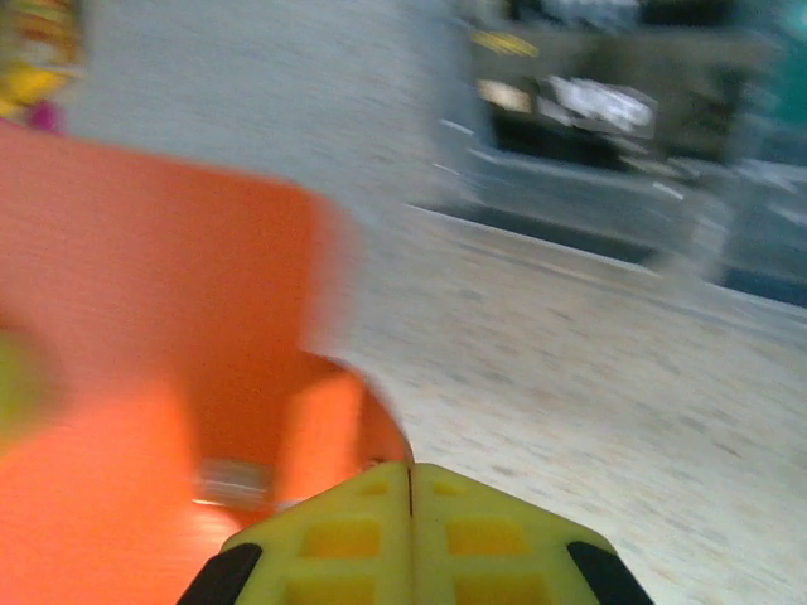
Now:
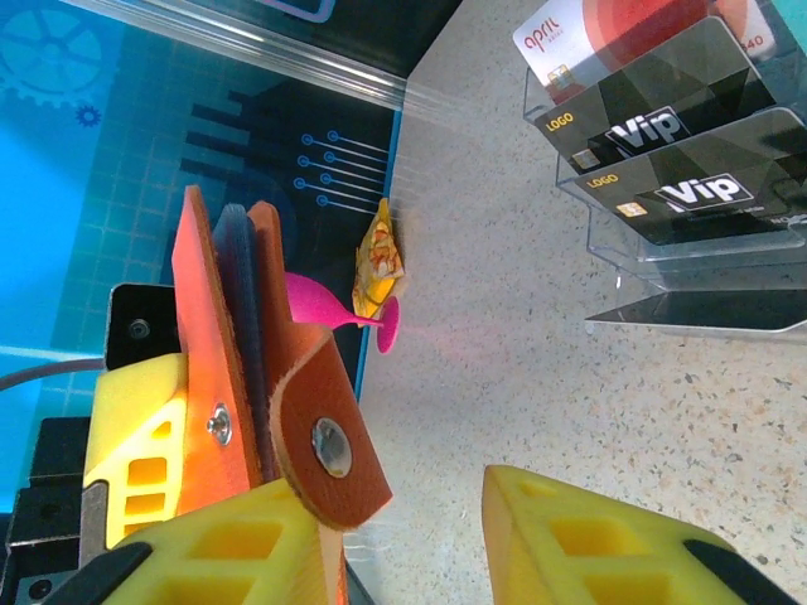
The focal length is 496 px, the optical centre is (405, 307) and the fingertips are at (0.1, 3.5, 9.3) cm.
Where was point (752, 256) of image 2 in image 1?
[576, 185]
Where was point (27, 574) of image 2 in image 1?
out of view
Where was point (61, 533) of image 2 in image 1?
out of view
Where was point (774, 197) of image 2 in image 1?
[664, 137]
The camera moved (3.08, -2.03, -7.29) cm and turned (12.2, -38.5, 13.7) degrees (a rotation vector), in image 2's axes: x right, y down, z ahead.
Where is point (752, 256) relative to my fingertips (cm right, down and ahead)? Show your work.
In image 1: (576, 185)
Lens distortion: small
Without the rotation = (576, 185) rotated by (-12.2, 38.5, -13.7) degrees = (1086, 137)
Disparity in x = 1086 − 752 = 334 px
Pixels from centre = 1086 − 405 = 681 px
Depth = (focal length × move right − pixels from centre × move ahead) / disparity = (496 × 3.08 − 681 × (-7.29)) / 334 = (1527.68 − (-4964.49)) / 334 = 6492.17 / 334 = 19.4 cm
Right of the camera ≈ 13.8 cm
Down from the camera ≈ -2.0 cm
Offset = (right, down, depth) − fingertips = (13.8, -2.0, 19.4) − (0.1, 3.5, 9.3) = (13.7, -5.5, 10.1) cm
Would closing now pinch that exact spot? no
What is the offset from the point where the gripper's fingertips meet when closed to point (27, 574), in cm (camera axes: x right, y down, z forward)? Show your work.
In image 1: out of view, so can't triangulate
Estimated depth ≈ 15.8 cm
Right of the camera ≈ -12.2 cm
Down from the camera ≈ 8.6 cm
Offset = (right, down, depth) − fingertips = (-12.2, 8.6, 15.8) − (0.1, 3.5, 9.3) = (-12.3, 5.1, 6.5) cm
Would closing now pinch that exact spot? no
